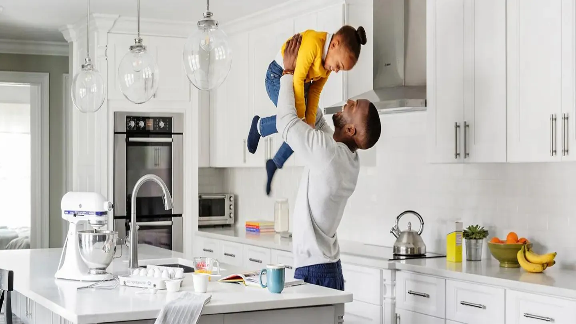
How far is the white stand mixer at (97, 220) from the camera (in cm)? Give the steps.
Edges: (84, 191), (83, 281)
Real size ≈ 37.4 cm
Size in the image = √((84 − 83)² + (281 − 191)²) = 90 px
Focal length ≈ 730 px
Distance = focal length × real size ÷ size in the image = 730 × 37.4 ÷ 90 = 303.4 cm
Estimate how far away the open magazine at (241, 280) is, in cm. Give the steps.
Edges: (218, 280), (259, 281)
Real size ≈ 16.4 cm
Size in the image = √((259 − 218)² + (281 − 280)²) = 41 px
Distance = focal length × real size ÷ size in the image = 730 × 16.4 ÷ 41 = 292.0 cm
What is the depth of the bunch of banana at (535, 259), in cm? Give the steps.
Edges: (516, 255), (556, 255)
Real size ≈ 18.4 cm
Size in the image = 556 − 516 = 40 px
Distance = focal length × real size ÷ size in the image = 730 × 18.4 ÷ 40 = 335.8 cm
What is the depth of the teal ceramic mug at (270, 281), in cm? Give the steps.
Edges: (272, 264), (272, 293)
Real size ≈ 10.5 cm
Size in the image = 293 − 264 = 29 px
Distance = focal length × real size ÷ size in the image = 730 × 10.5 ÷ 29 = 264.3 cm
